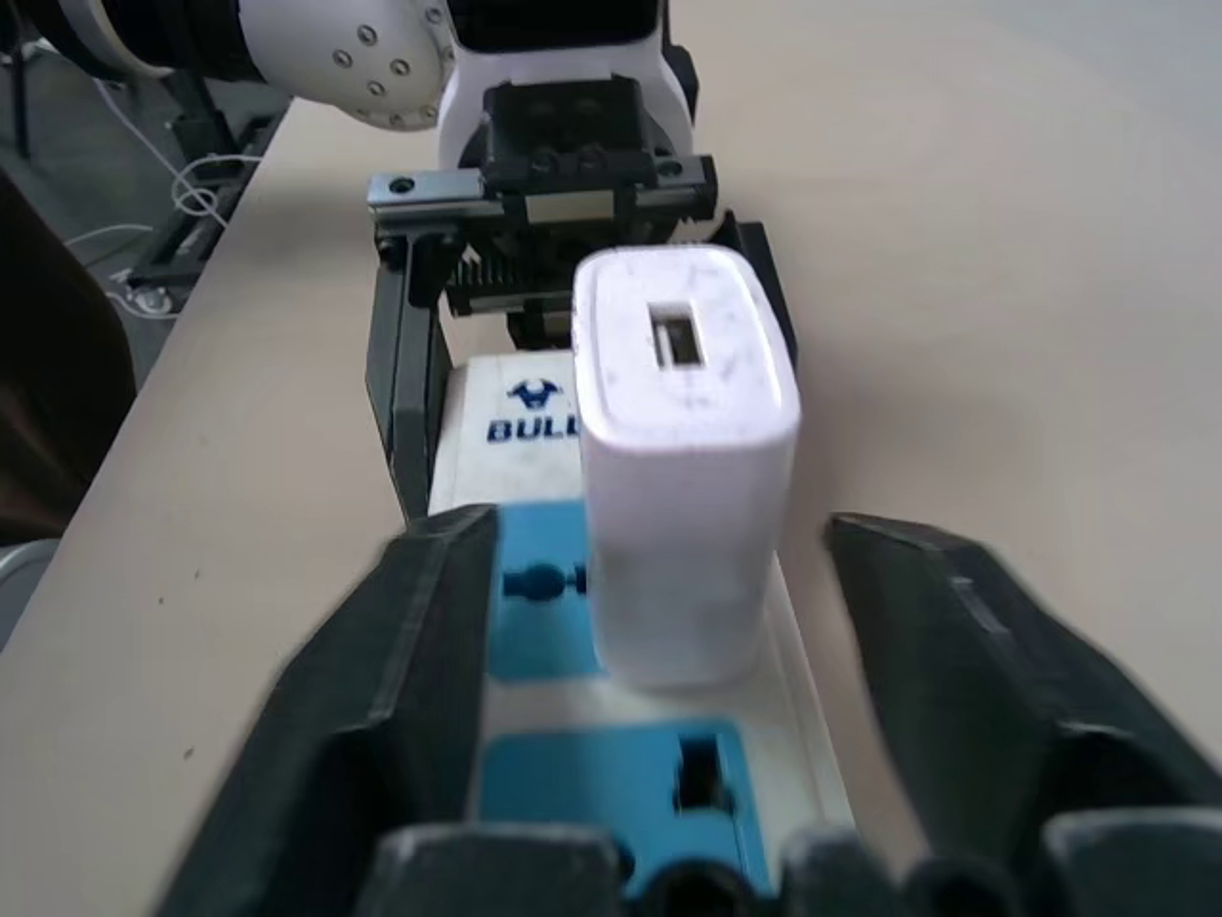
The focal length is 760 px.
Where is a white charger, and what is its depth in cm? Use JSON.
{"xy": [680, 476], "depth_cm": 8.2}
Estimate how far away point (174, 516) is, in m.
0.176
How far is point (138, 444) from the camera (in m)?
0.194
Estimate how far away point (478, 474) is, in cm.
13.3
